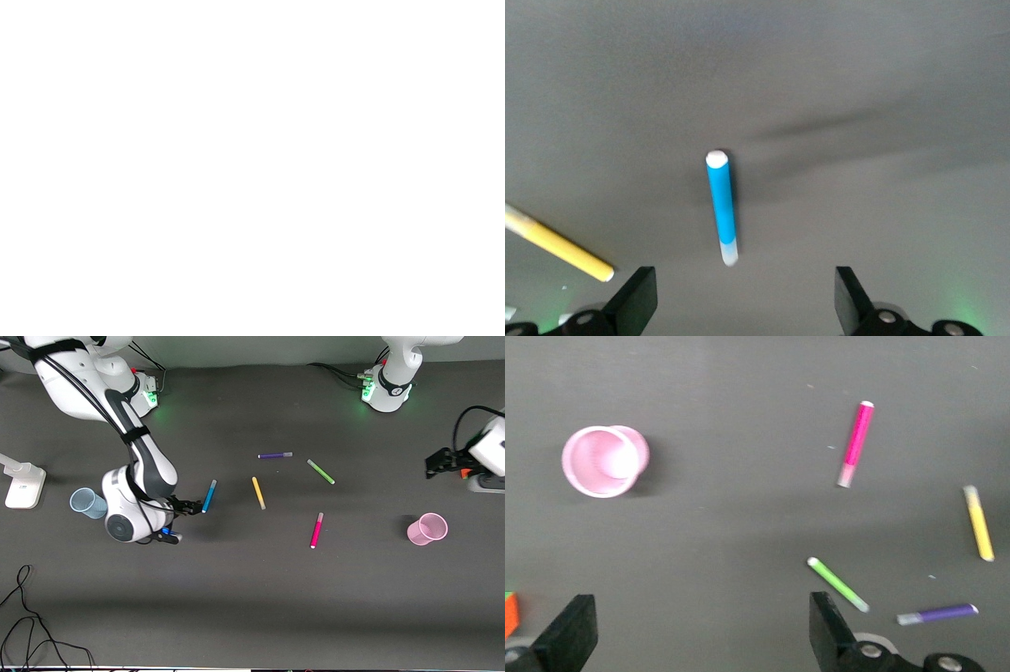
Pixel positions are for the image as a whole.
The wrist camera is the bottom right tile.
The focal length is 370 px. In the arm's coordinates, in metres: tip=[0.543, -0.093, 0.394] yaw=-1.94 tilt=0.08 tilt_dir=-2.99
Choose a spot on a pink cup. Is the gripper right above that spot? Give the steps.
Pink cup: at (604, 460)
Going straight down, the gripper lands at: (710, 480)
Gap right in the image ≈ -0.156 m
Gap up in the image ≈ 0.035 m
Image right, in the arm's axes = (cos(yaw), sin(yaw)) = (cos(-1.94), sin(-1.94)) = (-0.361, -0.933)
Image up, in the arm's axes = (-sin(yaw), cos(yaw)) = (0.933, -0.361)
Move = gap right × image right + gap up × image up = -0.156 × (-0.361, -0.933) + 0.035 × (0.933, -0.361) = (0.089, 0.133) m
Target = tip + move = (0.543, -0.093) + (0.089, 0.133) = (0.632, 0.040) m
Distance to move = √(0.089² + 0.133²) = 0.160 m
Lined up (within 0.02 m)? 0.160 ≥ 0.02, so no
